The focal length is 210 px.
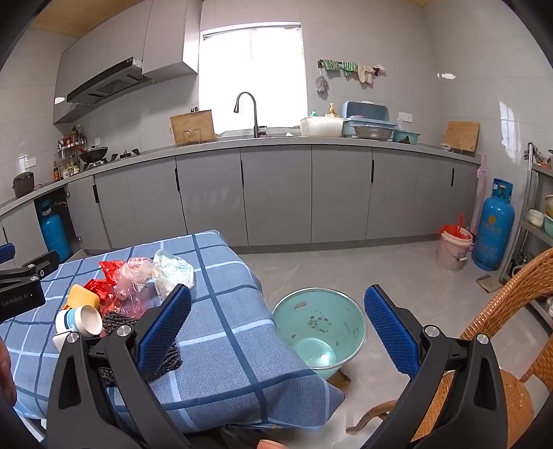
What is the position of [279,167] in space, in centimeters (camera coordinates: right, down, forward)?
(1.3, -35.9, 125.5)

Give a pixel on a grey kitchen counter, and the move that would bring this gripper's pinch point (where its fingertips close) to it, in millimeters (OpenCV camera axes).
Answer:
(276,141), offset (-4, -538, 1057)

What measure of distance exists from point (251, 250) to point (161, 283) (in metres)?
1.15

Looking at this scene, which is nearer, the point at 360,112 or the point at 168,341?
the point at 168,341

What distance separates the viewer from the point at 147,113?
5.043ft

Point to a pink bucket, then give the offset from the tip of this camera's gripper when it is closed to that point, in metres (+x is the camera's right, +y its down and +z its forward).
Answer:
(453, 250), offset (1.158, 0.115, 0.916)

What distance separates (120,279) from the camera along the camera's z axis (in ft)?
1.05

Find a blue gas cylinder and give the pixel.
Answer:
(492, 225)

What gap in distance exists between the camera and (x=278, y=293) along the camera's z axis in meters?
1.12

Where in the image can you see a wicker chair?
[516,397]

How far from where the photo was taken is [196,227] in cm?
139.7

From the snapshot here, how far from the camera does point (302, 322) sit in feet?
1.86

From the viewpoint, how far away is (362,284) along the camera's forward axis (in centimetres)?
113.5

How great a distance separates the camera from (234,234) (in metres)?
1.42

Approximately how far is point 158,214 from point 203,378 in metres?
1.38

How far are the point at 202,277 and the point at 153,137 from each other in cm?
182.1

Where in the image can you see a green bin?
(319, 327)

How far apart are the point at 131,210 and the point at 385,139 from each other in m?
1.90

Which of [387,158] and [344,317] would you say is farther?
[387,158]

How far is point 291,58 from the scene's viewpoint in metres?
1.44

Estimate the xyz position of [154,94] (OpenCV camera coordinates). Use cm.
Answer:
(-115.6, -125.0, 147.2)
